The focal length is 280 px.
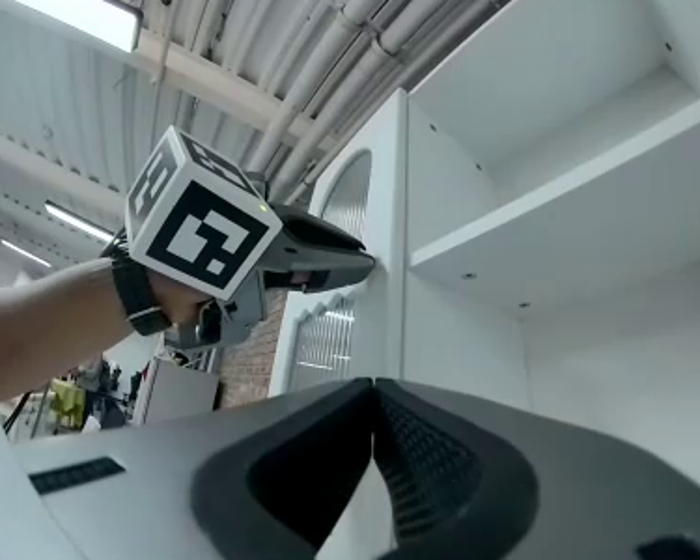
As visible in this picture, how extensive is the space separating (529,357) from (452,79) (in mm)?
433

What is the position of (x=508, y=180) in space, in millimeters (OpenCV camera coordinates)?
(294, -181, 451)

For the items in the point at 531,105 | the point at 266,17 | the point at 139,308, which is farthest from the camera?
the point at 266,17

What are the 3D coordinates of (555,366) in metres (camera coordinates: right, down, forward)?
(0.266, 0.123, 0.314)

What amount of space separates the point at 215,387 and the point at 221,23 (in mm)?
2475

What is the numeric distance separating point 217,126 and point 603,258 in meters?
2.086

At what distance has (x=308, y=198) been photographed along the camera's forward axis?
1666mm

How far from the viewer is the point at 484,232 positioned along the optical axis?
202mm

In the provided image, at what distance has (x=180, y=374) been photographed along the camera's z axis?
2040 mm

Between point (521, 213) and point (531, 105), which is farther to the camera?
point (531, 105)

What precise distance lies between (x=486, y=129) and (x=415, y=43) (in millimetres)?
672

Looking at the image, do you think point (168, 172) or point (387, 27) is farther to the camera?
point (387, 27)

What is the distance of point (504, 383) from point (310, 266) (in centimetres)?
27.5

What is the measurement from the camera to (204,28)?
1.029 m

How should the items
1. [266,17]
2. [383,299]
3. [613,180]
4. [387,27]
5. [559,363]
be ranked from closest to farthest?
[613,180], [383,299], [559,363], [387,27], [266,17]

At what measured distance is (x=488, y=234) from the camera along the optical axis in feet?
0.669

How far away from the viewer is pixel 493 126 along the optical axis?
40.6 cm

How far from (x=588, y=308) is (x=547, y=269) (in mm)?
136

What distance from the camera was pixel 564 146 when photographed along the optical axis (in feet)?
1.186

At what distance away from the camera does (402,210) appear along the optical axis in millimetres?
300

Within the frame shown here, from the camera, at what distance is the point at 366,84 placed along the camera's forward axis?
3.048 feet

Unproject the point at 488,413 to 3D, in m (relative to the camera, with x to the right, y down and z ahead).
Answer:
(0.041, 0.042, 0.077)

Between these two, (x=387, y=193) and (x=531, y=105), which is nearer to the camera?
(x=387, y=193)
